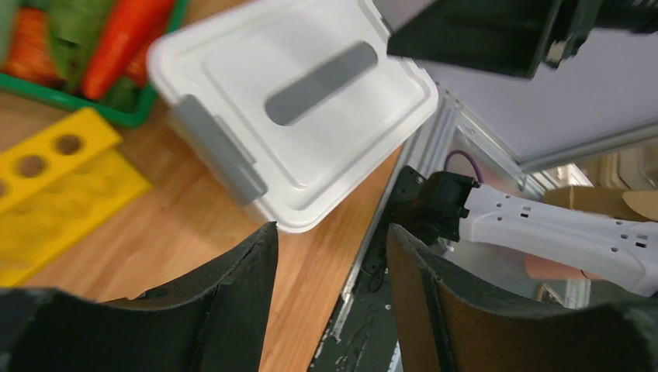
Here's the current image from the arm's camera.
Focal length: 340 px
**Question:** I'm aiming for the yellow holed rack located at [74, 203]: left or right from here?
**Answer:** Confirmed: left.

**Question:** What forward advance puts the fingertips level with the yellow holed rack?
**Answer:** It's 125 millimetres.

